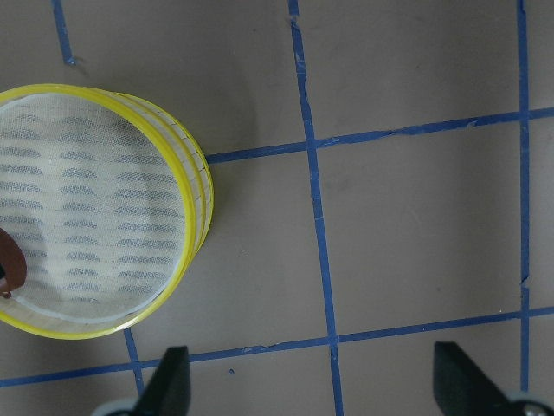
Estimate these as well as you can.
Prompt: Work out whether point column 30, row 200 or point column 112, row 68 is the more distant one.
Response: point column 112, row 68

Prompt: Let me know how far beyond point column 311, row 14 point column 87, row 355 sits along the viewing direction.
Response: around 0.076 m

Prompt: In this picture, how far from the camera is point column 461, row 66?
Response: around 0.428 m

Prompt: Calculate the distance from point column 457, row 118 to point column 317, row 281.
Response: around 0.241 m

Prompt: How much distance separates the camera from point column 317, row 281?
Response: around 0.478 m

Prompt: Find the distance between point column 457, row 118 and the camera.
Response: around 0.439 m

